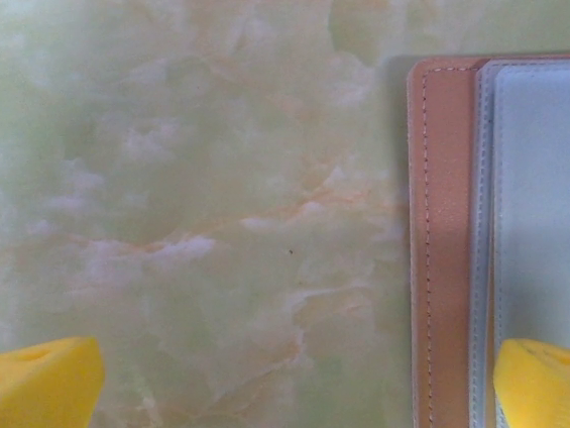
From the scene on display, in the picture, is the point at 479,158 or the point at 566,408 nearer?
the point at 566,408

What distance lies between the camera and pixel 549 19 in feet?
0.34

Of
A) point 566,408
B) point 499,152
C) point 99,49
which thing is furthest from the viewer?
point 99,49

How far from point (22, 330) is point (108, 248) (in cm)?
3.2

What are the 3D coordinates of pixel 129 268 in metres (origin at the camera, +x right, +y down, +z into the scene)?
(-0.042, 0.014, 0.107)

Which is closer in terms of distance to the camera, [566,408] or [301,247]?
[566,408]

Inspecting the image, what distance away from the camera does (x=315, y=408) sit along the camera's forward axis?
0.336 ft

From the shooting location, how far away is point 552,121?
87 millimetres

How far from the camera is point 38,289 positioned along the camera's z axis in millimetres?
108

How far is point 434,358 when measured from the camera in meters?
0.10

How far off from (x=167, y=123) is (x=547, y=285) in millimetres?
102

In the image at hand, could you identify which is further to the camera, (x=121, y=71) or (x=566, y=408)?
(x=121, y=71)

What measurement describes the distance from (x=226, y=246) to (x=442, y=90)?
0.221 feet

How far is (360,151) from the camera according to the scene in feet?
0.34

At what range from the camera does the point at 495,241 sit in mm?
91

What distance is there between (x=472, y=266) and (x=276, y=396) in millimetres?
59

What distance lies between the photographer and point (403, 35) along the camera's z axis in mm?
105

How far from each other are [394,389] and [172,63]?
105 millimetres

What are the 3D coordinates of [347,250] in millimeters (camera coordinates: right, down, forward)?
(16, 10, 104)

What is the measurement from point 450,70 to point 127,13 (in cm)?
8.8

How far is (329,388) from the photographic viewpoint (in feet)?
0.34

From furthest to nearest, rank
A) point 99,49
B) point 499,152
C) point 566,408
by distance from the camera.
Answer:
point 99,49, point 499,152, point 566,408

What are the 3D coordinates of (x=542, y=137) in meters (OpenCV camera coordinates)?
(0.058, -0.017, 0.088)
